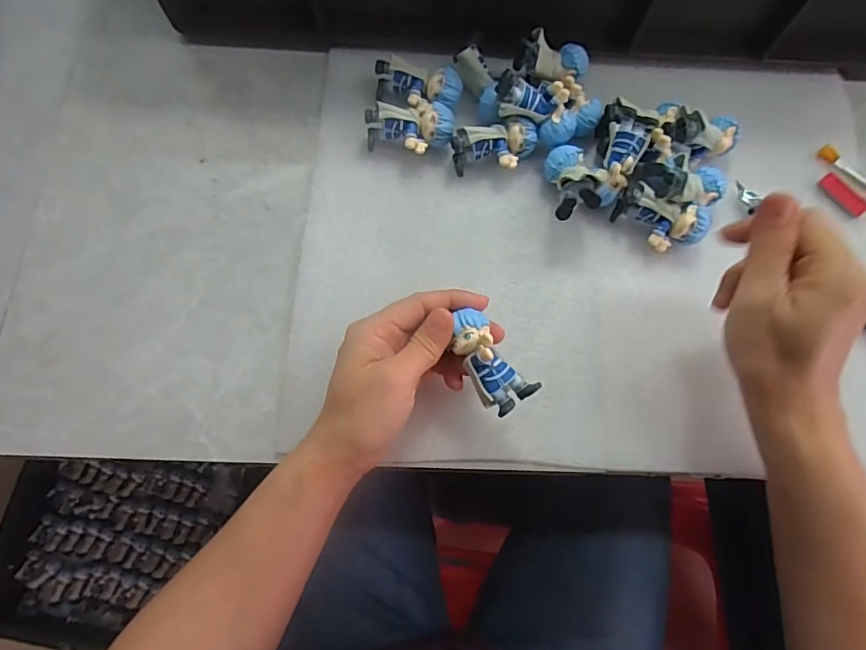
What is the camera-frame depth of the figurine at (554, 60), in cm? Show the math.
Edges: (521, 42), (586, 72)
Physical size parallel to the image plane ≈ 5.2 cm
Size in the image = sqrt((586 - 521)^2 + (72 - 42)^2) = 72 px
Focal length ≈ 490 px
Distance from the camera = focal length * physical size / size in the image = 490 * 5.2 / 72 = 35.4 cm
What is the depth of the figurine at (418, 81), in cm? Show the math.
Edges: (374, 71), (462, 89)
Physical size parallel to the image plane ≈ 6.7 cm
Size in the image = sqrt((462 - 374)^2 + (89 - 71)^2) = 90 px
Distance from the camera = focal length * physical size / size in the image = 490 * 6.7 / 90 = 36.5 cm
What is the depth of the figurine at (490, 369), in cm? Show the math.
Edges: (452, 312), (523, 399)
Physical size parallel to the image plane ≈ 6.1 cm
Size in the image = sqrt((523 - 452)^2 + (399 - 312)^2) = 112 px
Distance from the camera = focal length * physical size / size in the image = 490 * 6.1 / 112 = 26.7 cm
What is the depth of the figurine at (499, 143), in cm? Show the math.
Edges: (452, 152), (537, 139)
Physical size parallel to the image plane ≈ 6.1 cm
Size in the image = sqrt((537 - 452)^2 + (152 - 139)^2) = 86 px
Distance from the camera = focal length * physical size / size in the image = 490 * 6.1 / 86 = 34.8 cm
